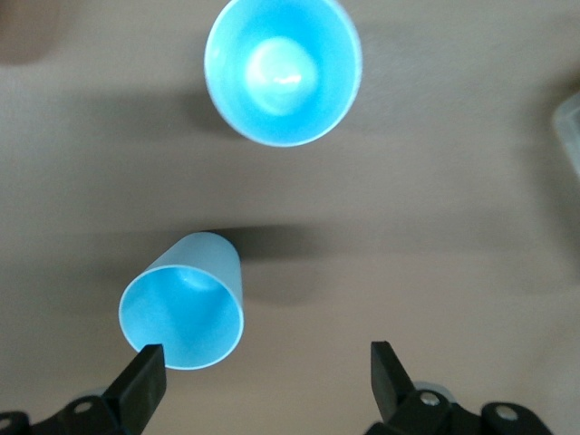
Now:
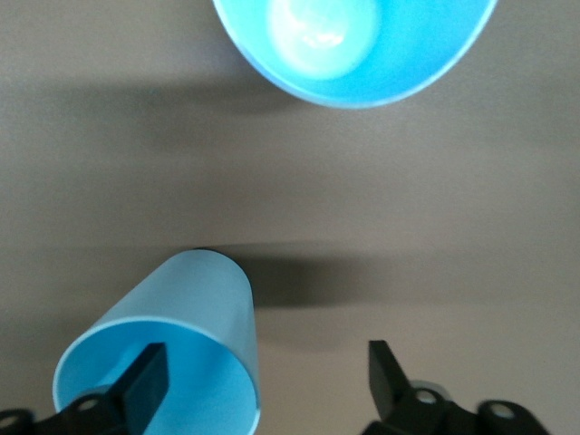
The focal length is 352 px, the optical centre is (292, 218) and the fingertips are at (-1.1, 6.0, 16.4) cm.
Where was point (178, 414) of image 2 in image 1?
[193, 338]
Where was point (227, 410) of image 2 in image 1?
[223, 332]
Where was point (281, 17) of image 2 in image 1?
[253, 76]
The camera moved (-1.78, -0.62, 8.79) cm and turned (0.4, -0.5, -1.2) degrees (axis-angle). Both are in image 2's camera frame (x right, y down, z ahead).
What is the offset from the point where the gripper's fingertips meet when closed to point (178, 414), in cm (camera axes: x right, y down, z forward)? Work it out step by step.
Same point in image 1: (193, 338)
Lens distortion: small
Without the rotation = (193, 338) rotated by (-0.4, 0.5, 1.2) degrees = (194, 338)
Parallax in y = 338 - 414 = -76 px
Pixels from centre = 338 - 218 = 120 px
Depth = (focal length × move down - pixels from centre × move ahead) / parallax = (352 × (-0.62) - 120 × 8.79) / (-76) = (-218.24 - 1054.8) / (-76) = -1273.04 / (-76) = 16.8 cm
Right of the camera = (x - centre x) × depth / focal length = (178 - 292) × 16.8 / 352 = -5.4 cm
Down from the camera = (y - centre y) × depth / focal length = (414 - 218) × 16.8 / 352 = 9.4 cm
From the fingertips = (right, down, depth) - fingertips = (-5.4, 9.4, 16.8) - (-1.1, 6.0, 16.4) = (-4.3, 3.4, 0.4) cm
Between the fingers? no
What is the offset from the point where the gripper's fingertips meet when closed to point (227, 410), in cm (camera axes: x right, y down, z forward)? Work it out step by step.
Same point in image 1: (223, 332)
Lens distortion: small
Without the rotation = (223, 332) rotated by (-0.4, 0.5, 1.2) degrees = (224, 333)
Parallax in y = 333 - 410 = -77 px
Pixels from centre = 333 - 218 = 115 px
Depth = (focal length × move down - pixels from centre × move ahead) / parallax = (352 × (-0.62) - 115 × 8.79) / (-77) = (-218.24 - 1010.85) / (-77) = -1229.09 / (-77) = 16.0 cm
Right of the camera = (x - centre x) × depth / focal length = (227 - 292) × 16.0 / 352 = -3.0 cm
Down from the camera = (y - centre y) × depth / focal length = (410 - 218) × 16.0 / 352 = 8.7 cm
From the fingertips = (right, down, depth) - fingertips = (-3.0, 8.7, 16.0) - (-1.1, 6.0, 16.4) = (-1.9, 2.7, -0.4) cm
Between the fingers? no
